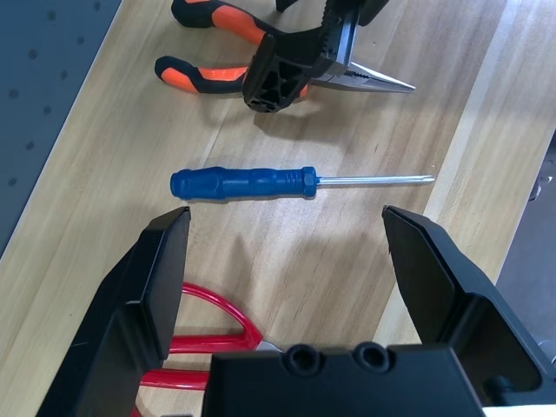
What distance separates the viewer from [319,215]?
0.208 metres

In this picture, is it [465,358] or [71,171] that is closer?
[465,358]

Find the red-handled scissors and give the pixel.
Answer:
(211,343)

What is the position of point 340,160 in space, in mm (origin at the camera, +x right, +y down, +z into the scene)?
(38, -31, 209)

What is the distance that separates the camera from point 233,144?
22.1 centimetres

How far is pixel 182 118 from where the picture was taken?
229mm

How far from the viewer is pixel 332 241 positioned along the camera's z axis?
0.205 meters

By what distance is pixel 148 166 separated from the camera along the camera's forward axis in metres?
0.230

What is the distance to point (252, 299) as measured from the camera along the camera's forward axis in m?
0.211

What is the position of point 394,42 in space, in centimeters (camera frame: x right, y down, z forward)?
(7.2, -10.4, 20.9)

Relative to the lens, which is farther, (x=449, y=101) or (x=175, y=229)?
(x=449, y=101)

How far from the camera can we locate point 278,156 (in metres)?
0.216

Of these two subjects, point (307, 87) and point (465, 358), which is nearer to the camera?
point (465, 358)

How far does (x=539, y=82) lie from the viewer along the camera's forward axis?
20.1cm

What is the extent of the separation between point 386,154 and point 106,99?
19.1 centimetres

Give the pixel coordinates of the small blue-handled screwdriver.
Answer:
[247,184]

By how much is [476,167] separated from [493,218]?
3.1 centimetres

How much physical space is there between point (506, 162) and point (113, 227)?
0.249 meters

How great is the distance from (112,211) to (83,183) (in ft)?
0.093
